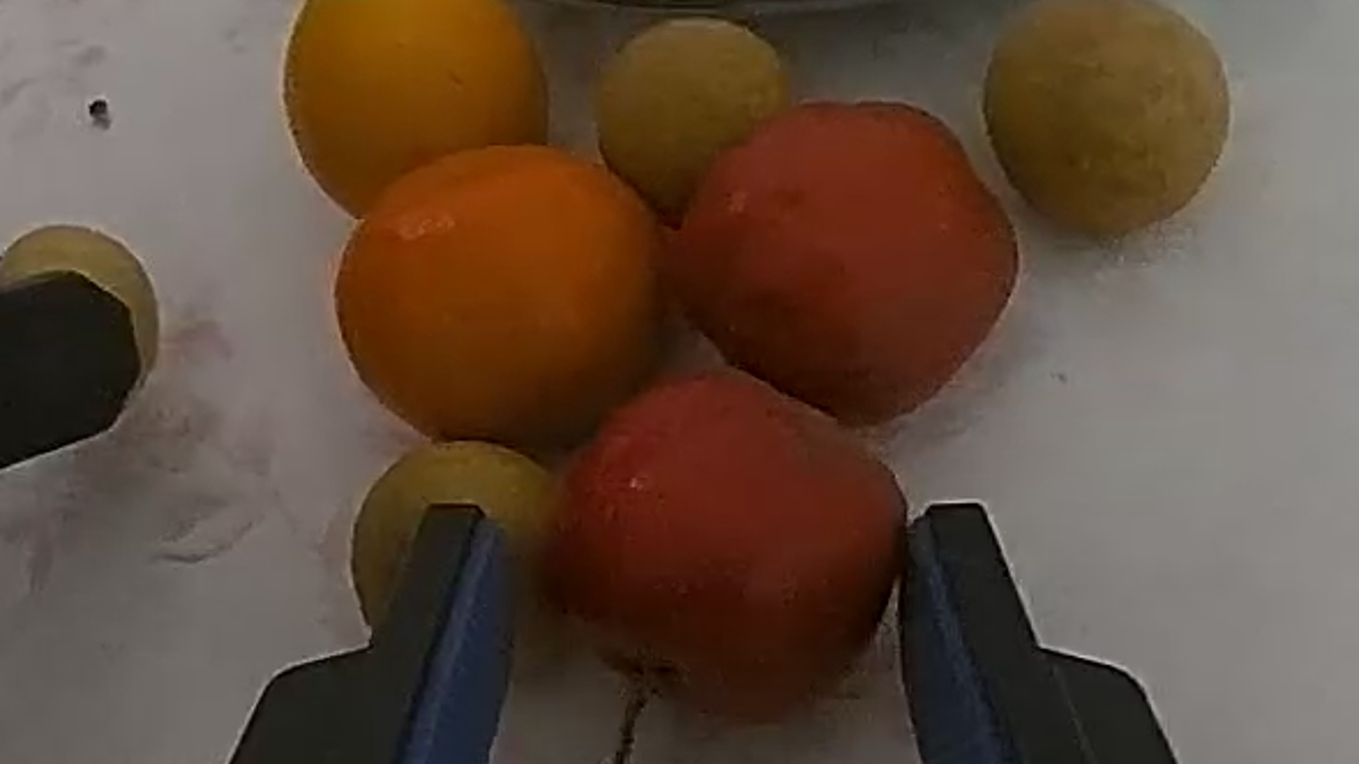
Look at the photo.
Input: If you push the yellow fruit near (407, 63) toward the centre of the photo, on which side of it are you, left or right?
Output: left
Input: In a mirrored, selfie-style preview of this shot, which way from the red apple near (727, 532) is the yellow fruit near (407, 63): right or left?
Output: right
